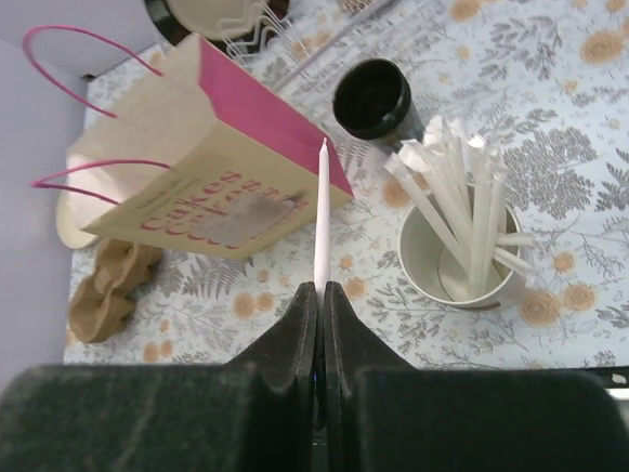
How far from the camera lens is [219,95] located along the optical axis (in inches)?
15.54

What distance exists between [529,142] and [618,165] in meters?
0.09

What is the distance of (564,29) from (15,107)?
1030mm

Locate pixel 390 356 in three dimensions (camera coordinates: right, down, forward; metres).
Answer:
(0.015, 0.024, 0.084)

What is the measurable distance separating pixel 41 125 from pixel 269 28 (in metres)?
0.60

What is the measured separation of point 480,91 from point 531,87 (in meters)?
0.06

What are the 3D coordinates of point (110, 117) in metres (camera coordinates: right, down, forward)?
(-0.219, -0.127, 0.460)

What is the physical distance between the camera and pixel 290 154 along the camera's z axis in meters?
0.47

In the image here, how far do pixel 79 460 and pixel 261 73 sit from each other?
30.25 inches

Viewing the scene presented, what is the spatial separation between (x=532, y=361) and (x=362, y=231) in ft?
0.84

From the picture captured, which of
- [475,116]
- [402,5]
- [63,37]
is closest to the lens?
[475,116]

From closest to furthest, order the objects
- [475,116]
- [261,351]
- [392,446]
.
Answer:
1. [392,446]
2. [261,351]
3. [475,116]

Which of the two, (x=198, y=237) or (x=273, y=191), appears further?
(x=198, y=237)

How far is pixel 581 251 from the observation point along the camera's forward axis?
44.1cm

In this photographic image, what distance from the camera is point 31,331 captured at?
858 mm

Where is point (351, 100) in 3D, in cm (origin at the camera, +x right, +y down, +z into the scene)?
(4.5, -16.6, 51.9)

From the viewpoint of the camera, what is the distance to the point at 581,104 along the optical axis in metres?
0.47

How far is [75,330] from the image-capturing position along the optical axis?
29.42 inches

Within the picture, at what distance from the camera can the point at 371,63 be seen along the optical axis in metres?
0.48

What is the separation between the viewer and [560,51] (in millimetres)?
492

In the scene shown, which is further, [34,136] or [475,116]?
[34,136]

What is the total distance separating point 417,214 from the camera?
0.39m

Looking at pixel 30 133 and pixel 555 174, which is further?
pixel 30 133
